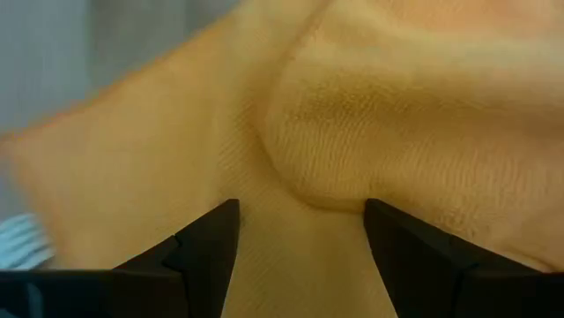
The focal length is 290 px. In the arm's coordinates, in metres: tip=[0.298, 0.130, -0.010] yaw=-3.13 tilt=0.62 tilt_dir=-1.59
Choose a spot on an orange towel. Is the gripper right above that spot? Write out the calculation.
Orange towel: at (370, 115)
Where the gripper would land: (308, 209)
Gap right in the image ~ 0.021 m
Gap up in the image ~ 0.034 m
Image right, in the arm's axes = (cos(yaw), sin(yaw)) = (cos(-3.13), sin(-3.13)) = (-1.000, -0.012)
Image up, in the arm's axes = (-sin(yaw), cos(yaw)) = (0.012, -1.000)
Move = gap right * image right + gap up * image up = 0.021 * (-1.000, -0.012) + 0.034 * (0.012, -1.000) = (-0.021, -0.034) m
Goal = tip + move = (0.298, 0.130) + (-0.021, -0.034) = (0.277, 0.096) m
Length of the move = sqrt((-0.021)**2 + (-0.034)**2) = 0.040 m
Lined up (within 0.02 m)? 0.040 >= 0.02, so no
